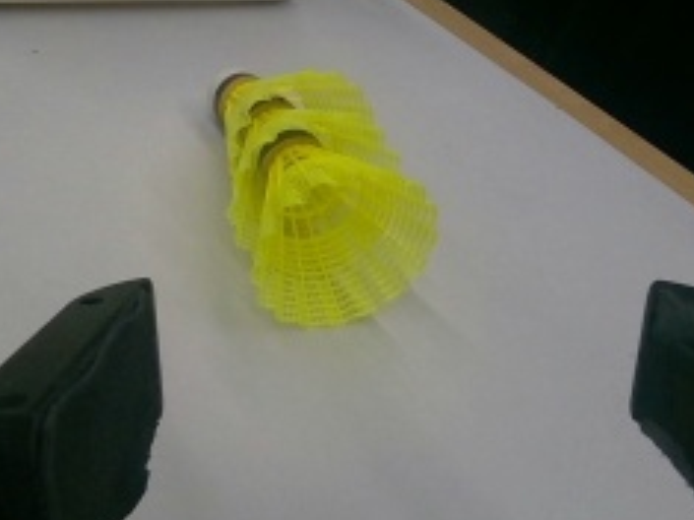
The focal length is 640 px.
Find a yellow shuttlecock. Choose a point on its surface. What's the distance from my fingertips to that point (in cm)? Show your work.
Where the fingertips would meet: at (392, 312), depth ≈ 11.2 cm
Yellow shuttlecock: at (332, 217), depth ≈ 23.2 cm
Ahead = object depth − fingertip depth = 23.2 − 11.2 = 12.0 cm
Right of the fingertips ≈ -1.2 cm
Down from the fingertips ≈ -2.7 cm
Straight-line distance = √(ahead² + right² + down²) = √(12.0² + (-1.2)² + (-2.7)²) = 12.4 cm
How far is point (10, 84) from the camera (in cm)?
27.2
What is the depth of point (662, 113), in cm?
152.6
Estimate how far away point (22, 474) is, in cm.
6.3
